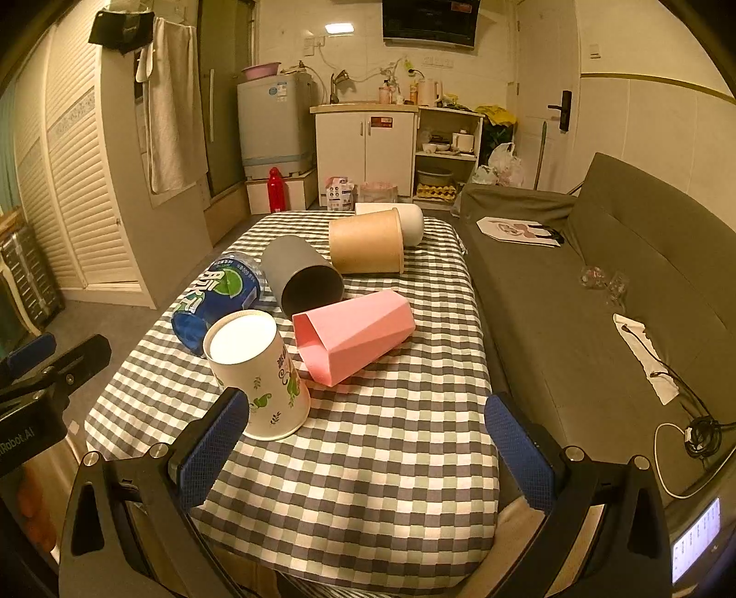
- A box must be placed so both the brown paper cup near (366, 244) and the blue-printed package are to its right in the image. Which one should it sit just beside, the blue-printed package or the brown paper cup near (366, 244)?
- the blue-printed package
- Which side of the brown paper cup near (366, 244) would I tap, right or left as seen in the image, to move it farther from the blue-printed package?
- left
